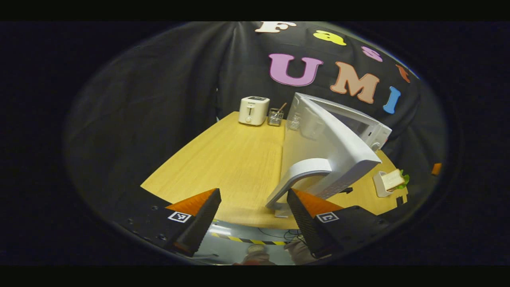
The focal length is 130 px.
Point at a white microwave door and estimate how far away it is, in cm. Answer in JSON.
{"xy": [335, 143], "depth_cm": 11.3}
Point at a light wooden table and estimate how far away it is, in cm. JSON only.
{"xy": [231, 159], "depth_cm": 39.3}
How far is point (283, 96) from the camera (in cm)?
73.6
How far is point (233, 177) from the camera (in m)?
0.327
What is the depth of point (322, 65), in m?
0.529
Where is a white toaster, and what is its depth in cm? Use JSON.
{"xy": [254, 110], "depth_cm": 59.5}
